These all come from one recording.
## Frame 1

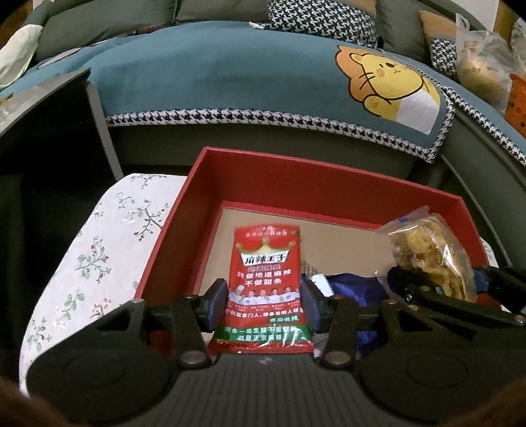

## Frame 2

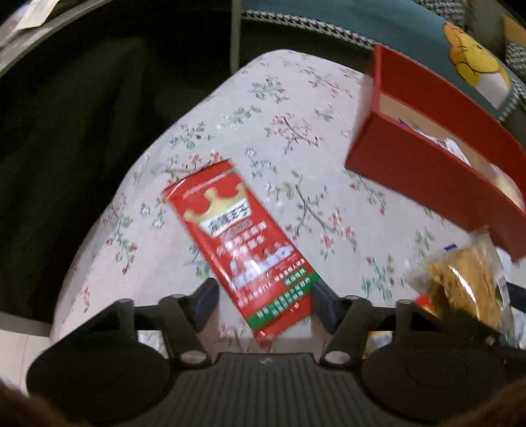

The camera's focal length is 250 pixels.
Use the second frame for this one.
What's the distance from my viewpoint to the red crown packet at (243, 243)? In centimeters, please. The estimated depth of the red crown packet at (243, 243) from the camera is 16.5 centimetres.
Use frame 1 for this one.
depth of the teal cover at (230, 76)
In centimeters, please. The distance between the camera and the teal cover at (230, 76) comes out to 33.1 centimetres.
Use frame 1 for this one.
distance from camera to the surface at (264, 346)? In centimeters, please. Measured from the camera, the surface at (264, 346) is 13.1 centimetres away.
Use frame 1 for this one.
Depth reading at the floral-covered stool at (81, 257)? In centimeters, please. The camera depth at the floral-covered stool at (81, 257) is 20.5 centimetres.
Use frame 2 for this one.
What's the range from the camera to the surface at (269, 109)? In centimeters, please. By my estimate, the surface at (269, 109) is 23.4 centimetres from the camera.
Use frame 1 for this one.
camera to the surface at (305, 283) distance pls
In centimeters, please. The camera is separated from the surface at (305, 283) by 14.2 centimetres.
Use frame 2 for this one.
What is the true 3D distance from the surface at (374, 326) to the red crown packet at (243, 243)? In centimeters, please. The actual distance between the surface at (374, 326) and the red crown packet at (243, 243) is close to 10.3 centimetres.
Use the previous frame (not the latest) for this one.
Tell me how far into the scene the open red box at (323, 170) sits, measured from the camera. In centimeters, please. The estimated depth of the open red box at (323, 170) from the camera is 21.3 centimetres.
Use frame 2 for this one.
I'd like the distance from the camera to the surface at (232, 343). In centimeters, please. The estimated depth of the surface at (232, 343) from the camera is 14.7 centimetres.
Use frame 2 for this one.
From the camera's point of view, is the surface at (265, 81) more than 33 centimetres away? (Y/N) N
